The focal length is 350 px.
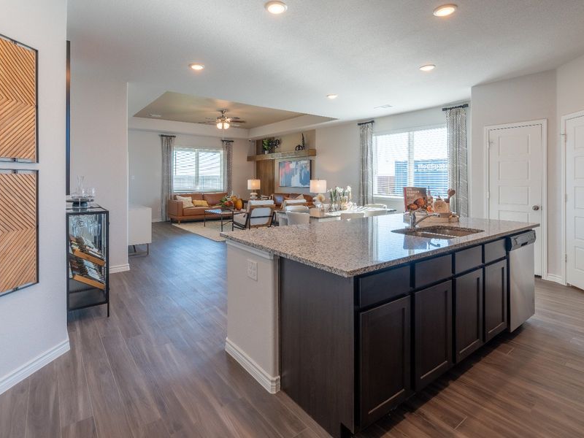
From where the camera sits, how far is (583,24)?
313 cm

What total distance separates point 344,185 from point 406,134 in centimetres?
196

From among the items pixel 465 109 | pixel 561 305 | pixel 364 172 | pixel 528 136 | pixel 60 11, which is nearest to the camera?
pixel 60 11

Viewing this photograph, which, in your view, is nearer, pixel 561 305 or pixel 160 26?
pixel 160 26

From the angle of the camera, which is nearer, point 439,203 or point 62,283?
point 62,283

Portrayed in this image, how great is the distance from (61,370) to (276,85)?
13.6 ft

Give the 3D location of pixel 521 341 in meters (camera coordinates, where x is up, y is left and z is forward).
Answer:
(-0.92, -1.72, 2.72)

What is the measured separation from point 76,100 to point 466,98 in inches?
229

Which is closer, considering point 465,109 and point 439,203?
point 439,203

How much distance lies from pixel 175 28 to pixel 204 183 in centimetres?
839

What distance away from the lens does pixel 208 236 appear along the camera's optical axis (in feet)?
25.1

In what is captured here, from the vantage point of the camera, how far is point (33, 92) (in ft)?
6.92

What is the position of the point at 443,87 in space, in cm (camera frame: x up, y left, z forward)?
(188, -215, 512)

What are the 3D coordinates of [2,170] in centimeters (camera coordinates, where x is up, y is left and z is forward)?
(27, 163, 192)

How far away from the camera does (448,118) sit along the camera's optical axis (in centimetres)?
639

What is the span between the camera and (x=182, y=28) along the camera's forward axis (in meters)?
3.00

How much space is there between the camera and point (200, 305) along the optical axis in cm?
341

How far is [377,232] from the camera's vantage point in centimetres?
254

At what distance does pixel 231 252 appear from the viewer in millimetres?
2348

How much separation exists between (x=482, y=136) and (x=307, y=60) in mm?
2710

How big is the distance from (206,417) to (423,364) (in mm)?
1170

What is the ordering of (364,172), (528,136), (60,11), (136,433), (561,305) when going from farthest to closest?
1. (364,172)
2. (528,136)
3. (561,305)
4. (60,11)
5. (136,433)

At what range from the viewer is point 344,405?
160 cm
